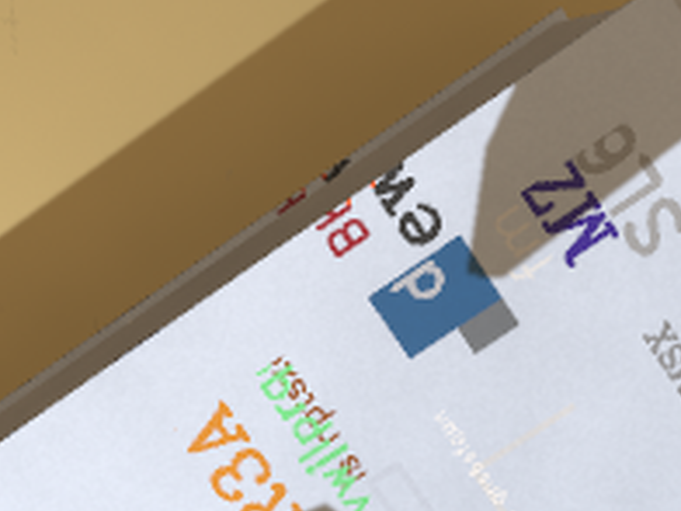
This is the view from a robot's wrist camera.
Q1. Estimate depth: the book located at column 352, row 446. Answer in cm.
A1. 14.1cm.

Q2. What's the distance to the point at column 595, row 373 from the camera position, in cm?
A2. 14.8cm.

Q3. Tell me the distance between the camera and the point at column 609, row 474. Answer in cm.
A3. 15.1cm.

